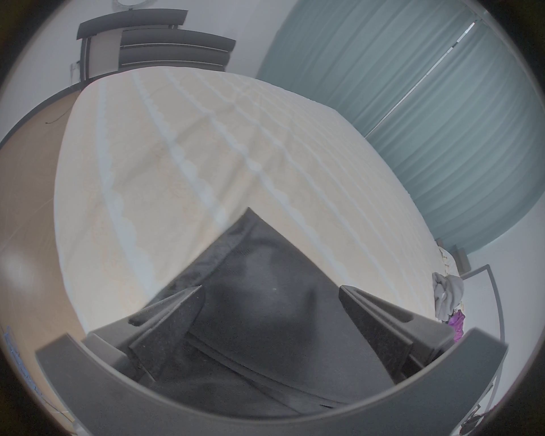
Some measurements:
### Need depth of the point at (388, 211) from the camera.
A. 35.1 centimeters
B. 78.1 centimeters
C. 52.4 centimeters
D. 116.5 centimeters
A

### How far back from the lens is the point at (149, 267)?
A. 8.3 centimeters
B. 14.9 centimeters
A

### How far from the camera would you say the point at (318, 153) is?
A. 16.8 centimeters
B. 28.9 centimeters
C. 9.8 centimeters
B

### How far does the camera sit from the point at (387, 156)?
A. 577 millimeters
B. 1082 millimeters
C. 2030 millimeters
B

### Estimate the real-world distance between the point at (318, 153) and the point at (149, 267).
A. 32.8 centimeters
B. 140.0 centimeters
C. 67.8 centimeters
A

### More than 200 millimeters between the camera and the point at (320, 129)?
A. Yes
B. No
A

